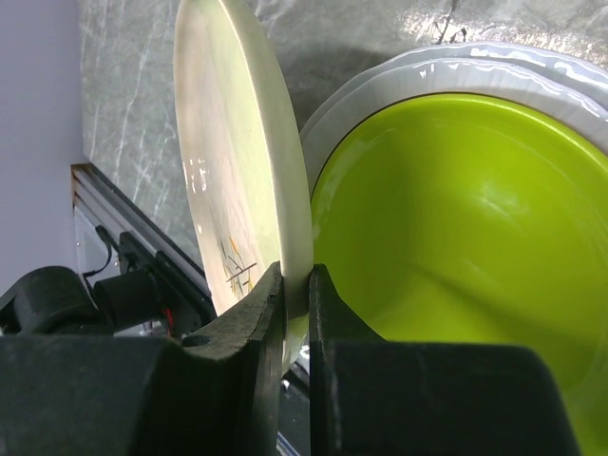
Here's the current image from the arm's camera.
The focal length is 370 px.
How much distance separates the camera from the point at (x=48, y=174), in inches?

roughly 22.7 inches

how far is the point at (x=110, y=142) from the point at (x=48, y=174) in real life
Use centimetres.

roughly 17.4 centimetres

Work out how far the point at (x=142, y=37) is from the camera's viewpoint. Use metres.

roughly 0.383 metres

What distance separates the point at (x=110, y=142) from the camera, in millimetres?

roughly 488 millimetres

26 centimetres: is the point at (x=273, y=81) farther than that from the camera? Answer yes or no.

no

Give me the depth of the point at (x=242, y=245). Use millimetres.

roughly 227 millimetres

